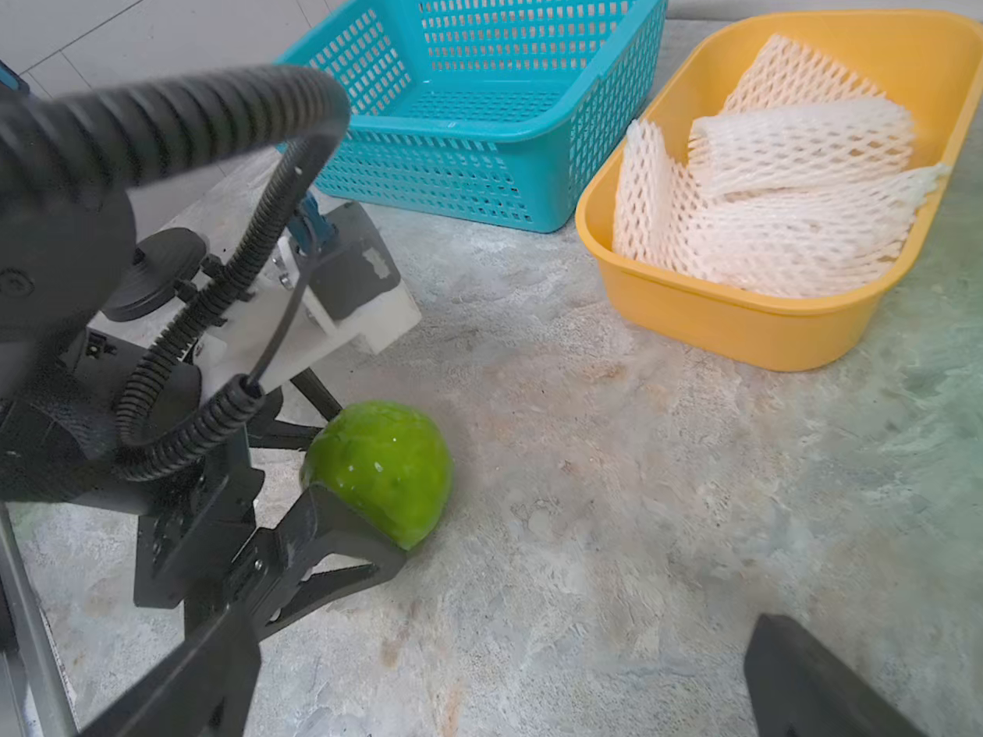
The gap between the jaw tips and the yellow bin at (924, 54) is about 41.1cm.
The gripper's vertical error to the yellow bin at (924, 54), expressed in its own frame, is 9.0cm up.
